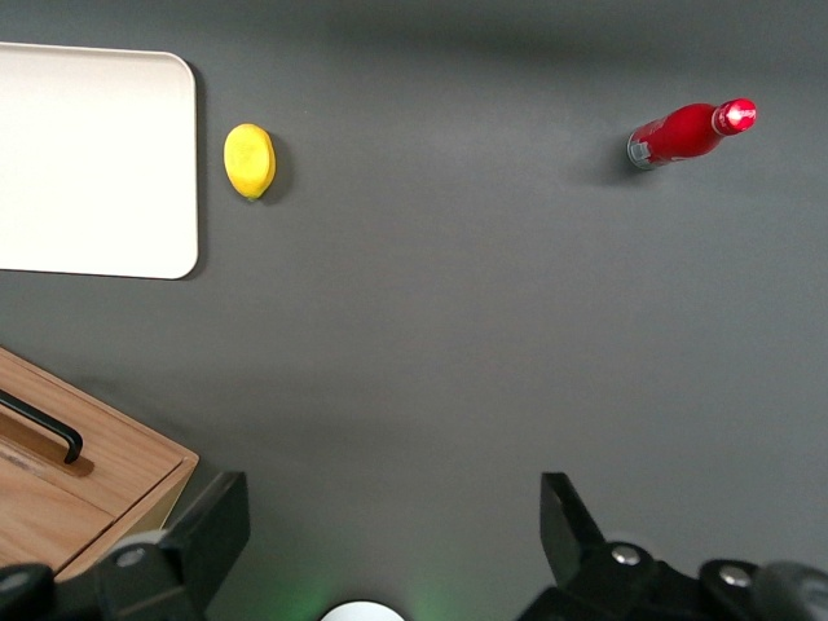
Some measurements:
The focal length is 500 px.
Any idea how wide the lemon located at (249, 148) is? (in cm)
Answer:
Around 5.9 cm, I'd say.
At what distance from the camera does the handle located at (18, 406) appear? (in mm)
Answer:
Looks like 533 mm.
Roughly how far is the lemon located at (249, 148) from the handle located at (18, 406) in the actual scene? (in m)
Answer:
About 0.378 m.
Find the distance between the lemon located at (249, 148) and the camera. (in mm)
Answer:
Approximately 575 mm.
